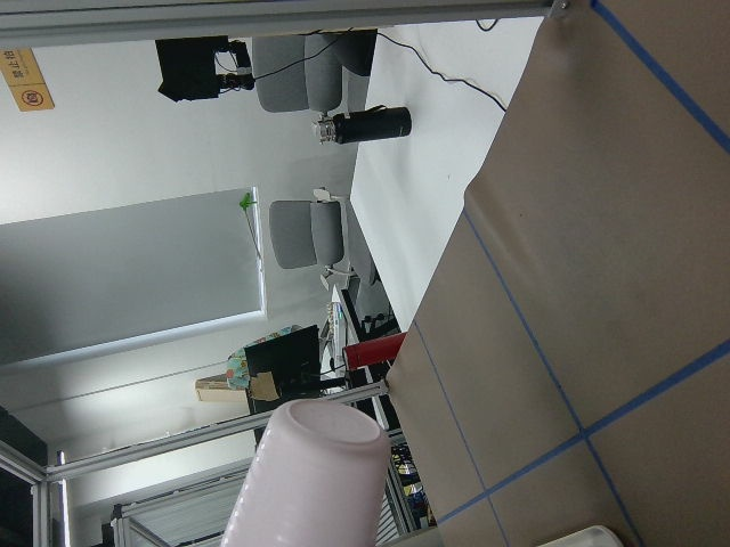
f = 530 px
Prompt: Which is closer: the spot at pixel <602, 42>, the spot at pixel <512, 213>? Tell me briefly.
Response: The spot at pixel <602, 42>.

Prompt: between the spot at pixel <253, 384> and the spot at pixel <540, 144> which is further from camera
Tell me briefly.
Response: the spot at pixel <253, 384>

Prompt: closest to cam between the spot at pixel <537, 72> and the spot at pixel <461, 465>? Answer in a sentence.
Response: It's the spot at pixel <537, 72>.

